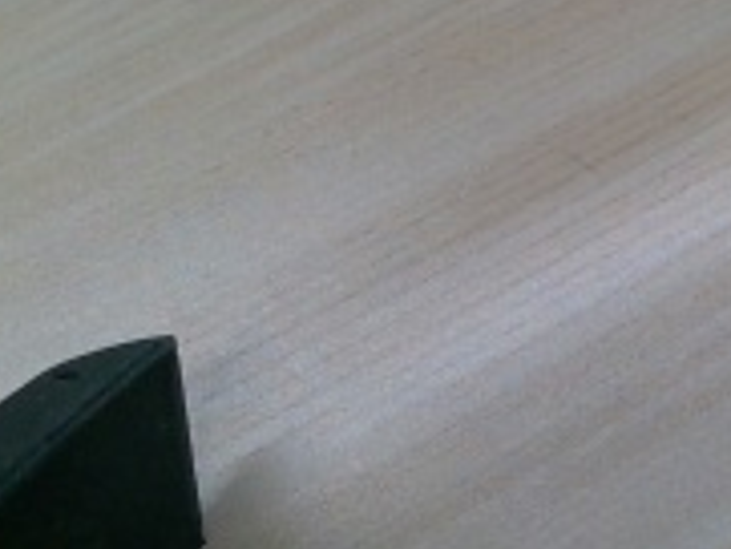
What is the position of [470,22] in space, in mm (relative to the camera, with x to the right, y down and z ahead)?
(16, -38, 134)

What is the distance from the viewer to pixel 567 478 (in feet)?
0.324

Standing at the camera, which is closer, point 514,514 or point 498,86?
point 514,514

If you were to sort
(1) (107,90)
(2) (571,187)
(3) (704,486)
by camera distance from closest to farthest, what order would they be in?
(3) (704,486) < (2) (571,187) < (1) (107,90)

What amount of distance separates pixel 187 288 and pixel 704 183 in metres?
0.070

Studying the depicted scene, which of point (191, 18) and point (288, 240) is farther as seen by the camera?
point (191, 18)

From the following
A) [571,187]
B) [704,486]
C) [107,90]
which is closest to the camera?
[704,486]

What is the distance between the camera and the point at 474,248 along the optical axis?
0.378 ft

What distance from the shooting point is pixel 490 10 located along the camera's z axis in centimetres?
13.5

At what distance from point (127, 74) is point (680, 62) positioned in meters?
0.081

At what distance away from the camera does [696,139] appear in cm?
11.8

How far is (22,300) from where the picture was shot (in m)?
0.123

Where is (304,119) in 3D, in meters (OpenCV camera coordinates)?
(-0.008, -0.022, 0.130)

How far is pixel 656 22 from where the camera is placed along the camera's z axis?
0.129 meters

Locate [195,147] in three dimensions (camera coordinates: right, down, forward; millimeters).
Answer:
(-23, -18, 130)

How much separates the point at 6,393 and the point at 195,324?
24 millimetres

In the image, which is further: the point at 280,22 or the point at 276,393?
the point at 280,22

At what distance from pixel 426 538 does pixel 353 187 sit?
0.161 ft

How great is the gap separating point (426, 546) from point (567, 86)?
0.068 m

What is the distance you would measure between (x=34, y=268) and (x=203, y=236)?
0.072 ft

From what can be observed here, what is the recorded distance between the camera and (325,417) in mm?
108

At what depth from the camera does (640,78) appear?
124mm

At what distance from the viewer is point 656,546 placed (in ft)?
0.305
